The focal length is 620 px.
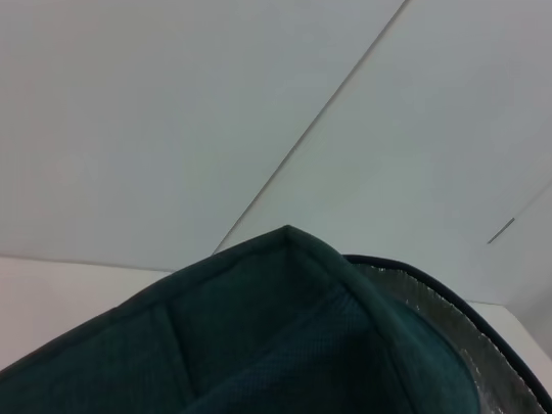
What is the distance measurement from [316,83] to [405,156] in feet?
0.48

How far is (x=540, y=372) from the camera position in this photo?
0.86 meters

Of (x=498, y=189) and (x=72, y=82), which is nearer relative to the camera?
(x=72, y=82)

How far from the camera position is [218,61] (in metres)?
0.39

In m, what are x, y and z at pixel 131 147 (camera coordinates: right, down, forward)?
(-0.095, -0.039, 0.413)

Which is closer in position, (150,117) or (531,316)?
(150,117)

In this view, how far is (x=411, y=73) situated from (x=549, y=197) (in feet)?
1.15

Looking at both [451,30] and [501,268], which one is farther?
[501,268]

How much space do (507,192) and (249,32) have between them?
41.0cm

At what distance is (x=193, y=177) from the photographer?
45.8cm

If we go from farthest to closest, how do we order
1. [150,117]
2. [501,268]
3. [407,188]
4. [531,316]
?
[531,316] > [501,268] > [407,188] > [150,117]

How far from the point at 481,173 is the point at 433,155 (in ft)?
0.29

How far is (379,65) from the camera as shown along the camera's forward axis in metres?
0.45

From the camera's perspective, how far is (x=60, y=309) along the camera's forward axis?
43.7 cm

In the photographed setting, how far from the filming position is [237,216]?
0.51 metres

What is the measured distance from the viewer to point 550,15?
1.620 ft

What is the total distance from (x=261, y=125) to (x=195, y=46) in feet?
0.29

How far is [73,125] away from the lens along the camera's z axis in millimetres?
381

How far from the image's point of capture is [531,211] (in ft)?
2.42

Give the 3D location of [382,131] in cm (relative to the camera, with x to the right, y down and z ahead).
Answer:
(8.8, -6.2, 51.0)

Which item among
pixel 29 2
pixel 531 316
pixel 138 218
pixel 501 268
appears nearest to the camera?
pixel 29 2

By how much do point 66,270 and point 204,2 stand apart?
22.8 cm

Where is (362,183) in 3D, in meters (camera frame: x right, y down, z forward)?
(0.077, -0.021, 0.553)
